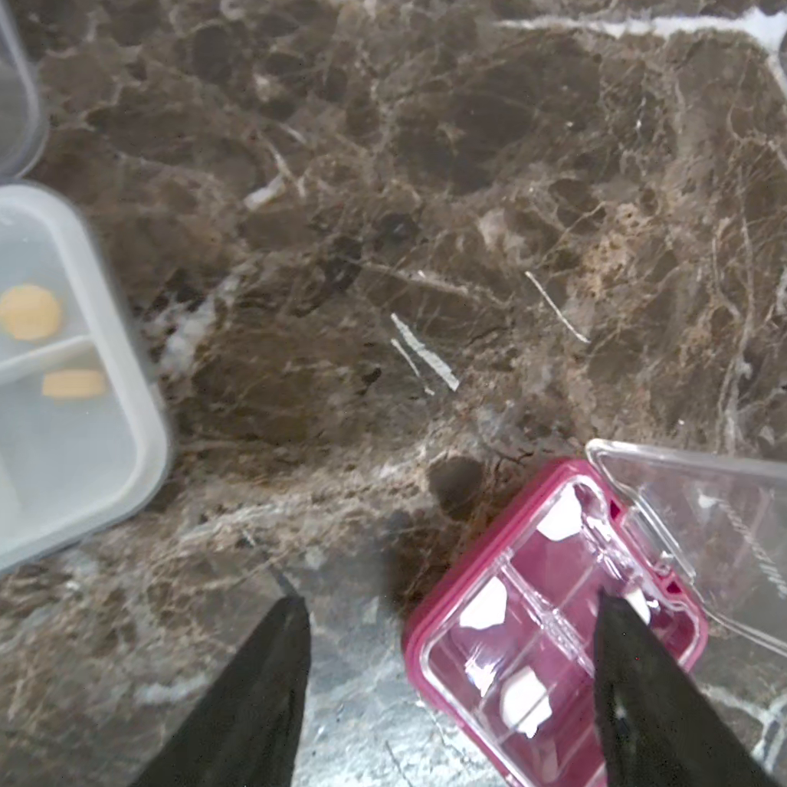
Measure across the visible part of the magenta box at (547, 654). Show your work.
Actual size ≈ 6.5 cm
Endpoints: (472, 738), (649, 543)
Size in the image = √((649 − 472)² + (738 − 543)²) = 263 px
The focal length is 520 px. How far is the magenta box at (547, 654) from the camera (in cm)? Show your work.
Distance from the camera = focal length × actual size / size in the image = 520 × 6.5 / 263 = 12.9 cm
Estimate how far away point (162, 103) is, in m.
0.124
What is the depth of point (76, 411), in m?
0.103
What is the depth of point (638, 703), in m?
0.074
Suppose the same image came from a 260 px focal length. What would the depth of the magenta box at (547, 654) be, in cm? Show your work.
Distance from the camera = focal length × actual size / size in the image = 260 × 6.5 / 263 = 6.4 cm
